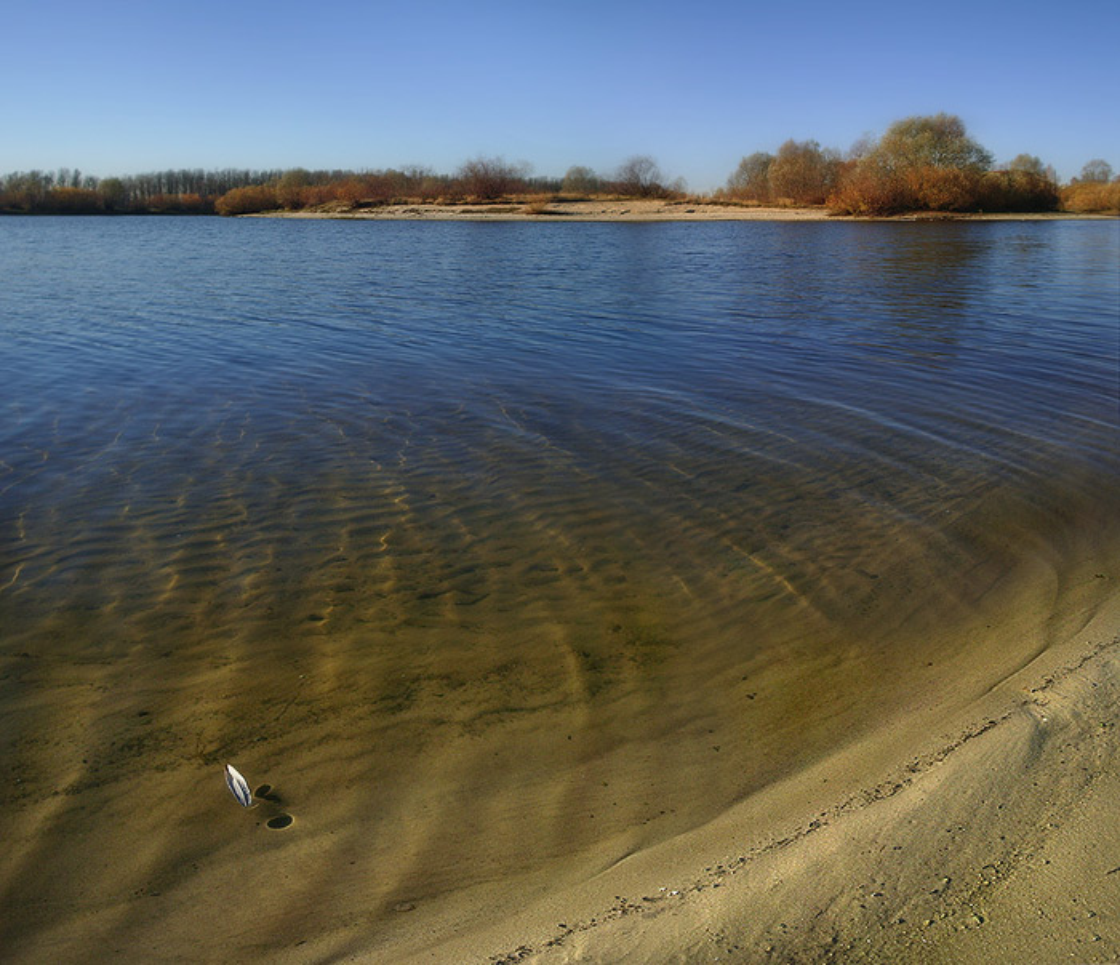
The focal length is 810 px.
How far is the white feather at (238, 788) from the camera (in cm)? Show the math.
Edges: (225, 765), (251, 806)
True size ≈ 18.6 cm
Apparent size = sqrt((251 - 225)^2 + (806 - 765)^2) = 49 px
Depth = focal length * true size / apparent size = 810 * 18.6 / 49 = 307.5 cm
